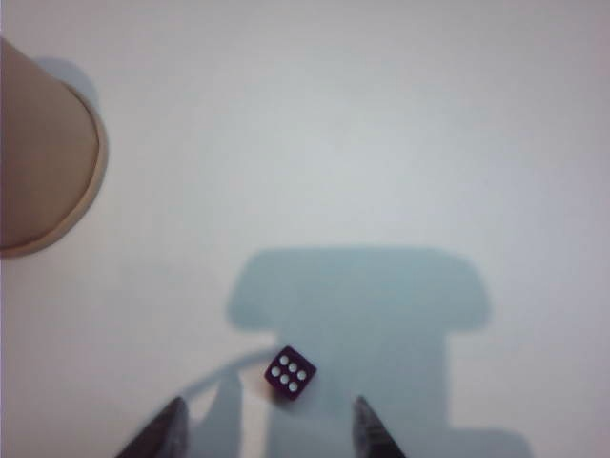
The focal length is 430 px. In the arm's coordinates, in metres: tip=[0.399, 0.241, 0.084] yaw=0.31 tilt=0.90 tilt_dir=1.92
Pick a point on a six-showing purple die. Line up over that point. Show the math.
Six-showing purple die: at (289, 372)
Spot straight below the gripper: (285, 394)
Error right in the picture: about 0.001 m
Error up in the picture: about 0.006 m
Picture right, in the arm's axes = (cos(yaw), sin(yaw)) = (cos(0.31), sin(0.31)) = (0.952, 0.305)
Picture up, in the arm's axes = (-sin(yaw), cos(yaw)) = (-0.305, 0.952)
Move = error right * picture right + error up * picture up = 0.001 * (0.952, 0.305) + 0.006 * (-0.305, 0.952) = (-0.001, 0.006) m
Goal = tip + move = (0.399, 0.241) + (-0.001, 0.006) = (0.398, 0.247) m
Distance to move = sqrt((-0.001)^2 + 0.006^2) = 0.006 m
Lined up before moving (within 0.02 m)? 0.006 < 0.02, so yes
